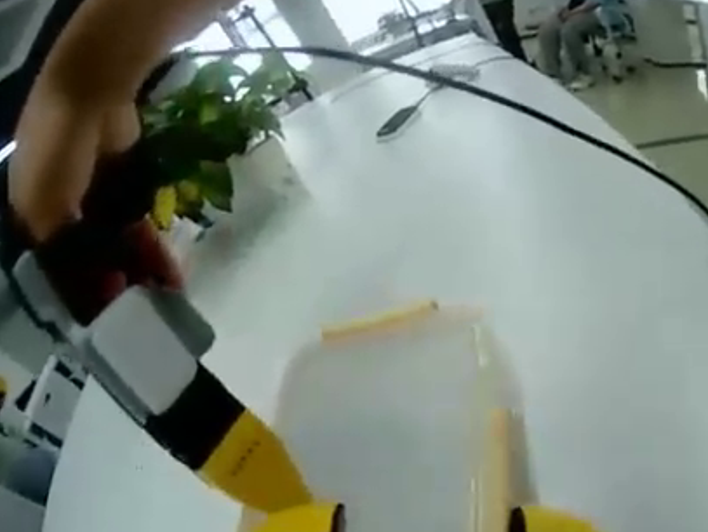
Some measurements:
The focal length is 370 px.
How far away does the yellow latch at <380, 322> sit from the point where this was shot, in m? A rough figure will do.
0.28
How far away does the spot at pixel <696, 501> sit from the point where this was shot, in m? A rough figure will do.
0.08
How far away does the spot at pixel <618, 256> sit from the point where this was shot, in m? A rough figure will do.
0.21
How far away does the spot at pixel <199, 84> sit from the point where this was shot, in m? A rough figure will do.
0.50
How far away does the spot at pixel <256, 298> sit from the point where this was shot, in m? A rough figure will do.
0.44
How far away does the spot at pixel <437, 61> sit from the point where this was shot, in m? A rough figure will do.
1.04
